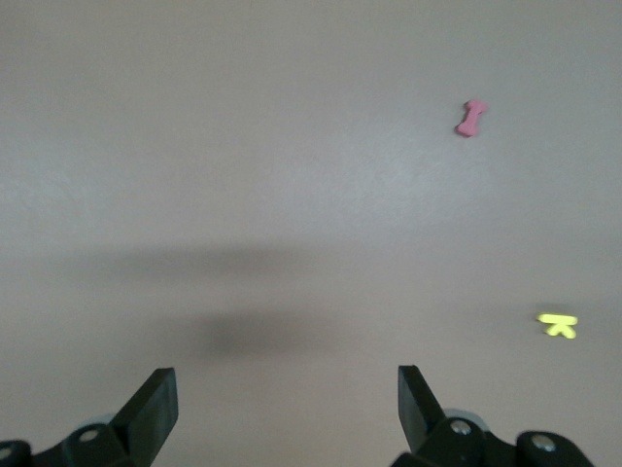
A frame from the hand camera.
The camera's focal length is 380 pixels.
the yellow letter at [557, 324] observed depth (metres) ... 0.345
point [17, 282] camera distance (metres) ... 0.355
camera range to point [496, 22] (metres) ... 0.333
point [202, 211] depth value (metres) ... 0.349
